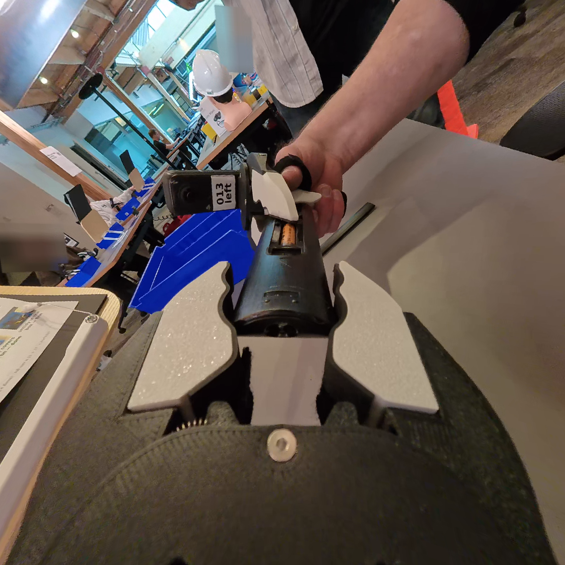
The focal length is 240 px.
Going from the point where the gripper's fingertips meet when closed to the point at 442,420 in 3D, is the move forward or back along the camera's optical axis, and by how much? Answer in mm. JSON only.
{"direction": "back", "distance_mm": 86}

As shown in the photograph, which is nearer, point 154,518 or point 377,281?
point 154,518

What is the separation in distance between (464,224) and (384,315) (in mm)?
253

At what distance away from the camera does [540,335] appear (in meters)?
0.178

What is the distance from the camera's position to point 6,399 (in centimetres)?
21.7

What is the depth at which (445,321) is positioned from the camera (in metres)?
0.221

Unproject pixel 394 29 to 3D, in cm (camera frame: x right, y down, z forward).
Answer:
(12.4, -28.0, 26.2)

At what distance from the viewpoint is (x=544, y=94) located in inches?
47.69

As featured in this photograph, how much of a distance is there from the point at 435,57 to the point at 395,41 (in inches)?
1.83

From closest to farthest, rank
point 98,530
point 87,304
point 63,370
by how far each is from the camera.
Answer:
point 98,530 → point 63,370 → point 87,304

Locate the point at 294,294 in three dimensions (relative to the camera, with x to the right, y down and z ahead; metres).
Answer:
(0.005, 0.005, 0.093)

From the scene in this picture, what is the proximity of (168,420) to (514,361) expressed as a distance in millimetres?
238

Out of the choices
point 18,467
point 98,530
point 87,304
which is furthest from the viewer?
point 87,304

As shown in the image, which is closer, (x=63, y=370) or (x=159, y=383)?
(x=159, y=383)

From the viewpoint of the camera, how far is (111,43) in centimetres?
482.2

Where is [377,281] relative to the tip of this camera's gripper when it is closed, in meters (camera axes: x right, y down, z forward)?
(0.115, 0.009, 0.147)

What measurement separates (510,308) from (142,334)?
265 mm

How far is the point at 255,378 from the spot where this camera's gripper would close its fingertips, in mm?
226

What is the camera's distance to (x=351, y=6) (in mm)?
640

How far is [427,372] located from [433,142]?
0.431m

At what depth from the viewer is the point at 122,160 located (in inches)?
118.35

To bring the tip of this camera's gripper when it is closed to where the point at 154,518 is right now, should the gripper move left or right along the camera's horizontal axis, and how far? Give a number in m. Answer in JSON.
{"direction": "left", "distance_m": 0.022}

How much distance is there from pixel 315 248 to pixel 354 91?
0.259 meters

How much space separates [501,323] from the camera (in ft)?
0.644

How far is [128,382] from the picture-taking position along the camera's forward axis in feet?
0.214

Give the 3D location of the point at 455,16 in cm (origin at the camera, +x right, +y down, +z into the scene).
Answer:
(17.9, -27.6, 24.6)
